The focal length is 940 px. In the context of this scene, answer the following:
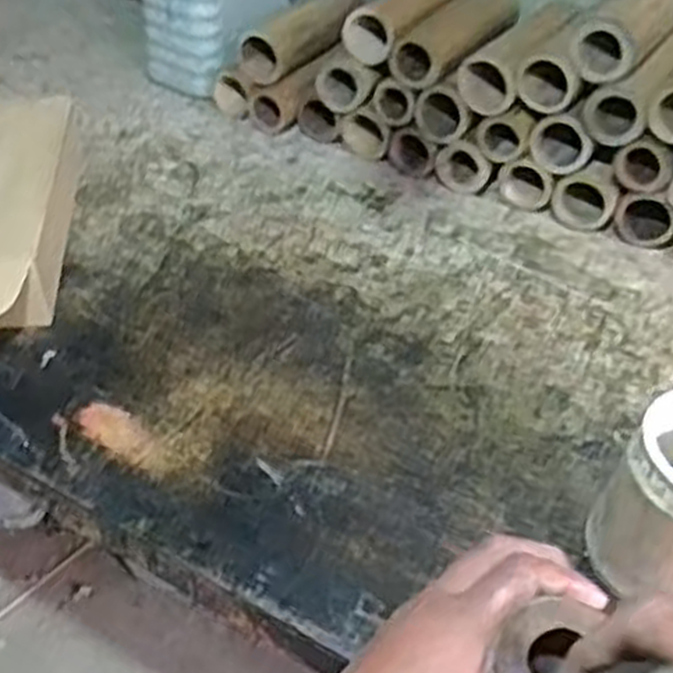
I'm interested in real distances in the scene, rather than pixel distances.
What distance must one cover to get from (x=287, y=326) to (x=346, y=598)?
0.889 ft

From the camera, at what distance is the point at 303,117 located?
1.019 m

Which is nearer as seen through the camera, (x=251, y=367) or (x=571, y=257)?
(x=251, y=367)

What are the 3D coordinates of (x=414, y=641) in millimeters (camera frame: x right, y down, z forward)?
(36, 140, 428)

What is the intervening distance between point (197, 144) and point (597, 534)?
609 millimetres

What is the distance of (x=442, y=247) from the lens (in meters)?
0.896

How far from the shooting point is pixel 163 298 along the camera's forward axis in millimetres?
828

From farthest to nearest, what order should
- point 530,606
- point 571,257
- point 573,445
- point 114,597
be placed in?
point 114,597 → point 571,257 → point 573,445 → point 530,606

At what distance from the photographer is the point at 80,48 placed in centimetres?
117.4

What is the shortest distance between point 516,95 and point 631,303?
21.7 centimetres

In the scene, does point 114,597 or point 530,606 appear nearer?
point 530,606

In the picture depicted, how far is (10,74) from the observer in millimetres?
1136

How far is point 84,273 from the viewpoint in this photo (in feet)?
2.795

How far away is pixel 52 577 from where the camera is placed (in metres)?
1.229

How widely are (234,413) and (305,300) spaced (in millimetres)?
149

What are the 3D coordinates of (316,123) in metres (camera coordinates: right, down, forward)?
(-0.022, -0.228, 1.017)

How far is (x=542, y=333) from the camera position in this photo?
0.812m

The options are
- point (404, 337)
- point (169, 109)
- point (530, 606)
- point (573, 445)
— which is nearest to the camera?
point (530, 606)

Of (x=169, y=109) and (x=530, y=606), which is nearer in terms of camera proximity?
(x=530, y=606)

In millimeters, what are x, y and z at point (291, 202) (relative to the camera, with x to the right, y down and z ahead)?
(-46, -134, 947)

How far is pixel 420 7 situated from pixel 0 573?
2.896 feet

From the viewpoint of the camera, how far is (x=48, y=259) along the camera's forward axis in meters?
0.825

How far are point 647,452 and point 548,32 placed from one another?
459mm
